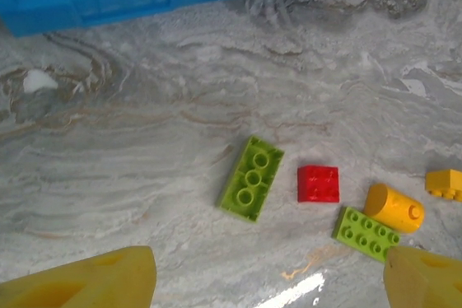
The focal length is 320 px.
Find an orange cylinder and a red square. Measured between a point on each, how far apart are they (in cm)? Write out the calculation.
Orange cylinder: pixel (393, 207), depth ~ 28.5 cm
Red square: pixel (318, 184), depth ~ 27.8 cm
Gap across the image ~ 7.1 cm
Depth gap = 28.5 - 27.8 = 0.7 cm
Total distance = sqrt(gap across the image**2 + depth gap**2) = sqrt(7.1**2 + 0.7**2) = 7.1 cm
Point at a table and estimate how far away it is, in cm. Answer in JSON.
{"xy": [162, 109], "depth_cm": 26.4}
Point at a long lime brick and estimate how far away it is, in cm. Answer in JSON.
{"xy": [253, 178], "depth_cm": 26.3}
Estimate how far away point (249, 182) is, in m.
0.262
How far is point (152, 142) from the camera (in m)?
0.256
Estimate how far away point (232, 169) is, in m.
0.267
